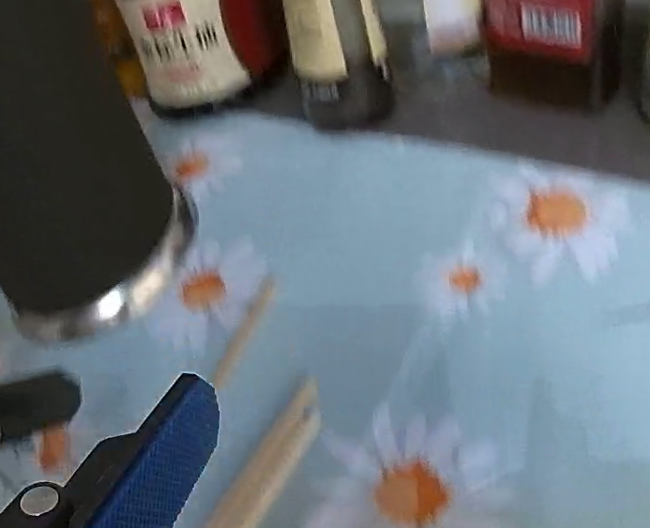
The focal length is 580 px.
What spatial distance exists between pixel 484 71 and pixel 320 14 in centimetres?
10.3

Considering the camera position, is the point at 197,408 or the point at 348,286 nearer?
the point at 197,408

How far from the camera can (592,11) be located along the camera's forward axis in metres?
0.235

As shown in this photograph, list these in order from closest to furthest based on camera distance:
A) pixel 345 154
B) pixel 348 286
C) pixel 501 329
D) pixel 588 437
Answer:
pixel 588 437, pixel 501 329, pixel 348 286, pixel 345 154

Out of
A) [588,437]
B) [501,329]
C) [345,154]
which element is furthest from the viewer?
[345,154]

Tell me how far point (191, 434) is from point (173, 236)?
18.7 cm

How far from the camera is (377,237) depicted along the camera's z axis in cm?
25.6

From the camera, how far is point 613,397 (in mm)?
176

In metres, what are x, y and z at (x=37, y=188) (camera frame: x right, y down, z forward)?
(-0.120, -0.028, 0.215)

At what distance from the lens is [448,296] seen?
0.736 ft

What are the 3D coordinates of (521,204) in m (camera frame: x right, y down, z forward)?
(0.087, -0.026, 0.246)

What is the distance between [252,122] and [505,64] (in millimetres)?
154

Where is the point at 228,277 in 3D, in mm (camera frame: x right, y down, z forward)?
(-44, 6, 262)

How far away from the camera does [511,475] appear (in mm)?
170

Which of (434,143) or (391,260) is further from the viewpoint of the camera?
(434,143)

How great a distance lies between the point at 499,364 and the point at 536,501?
0.176ft

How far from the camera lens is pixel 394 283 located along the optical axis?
23.6 cm

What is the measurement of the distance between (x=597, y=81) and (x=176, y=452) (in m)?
0.266

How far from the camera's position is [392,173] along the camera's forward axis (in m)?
0.282

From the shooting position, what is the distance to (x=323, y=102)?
0.301 meters

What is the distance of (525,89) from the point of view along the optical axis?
11.50 inches

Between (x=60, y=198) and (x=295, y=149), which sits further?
(x=295, y=149)

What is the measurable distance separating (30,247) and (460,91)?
0.791 ft
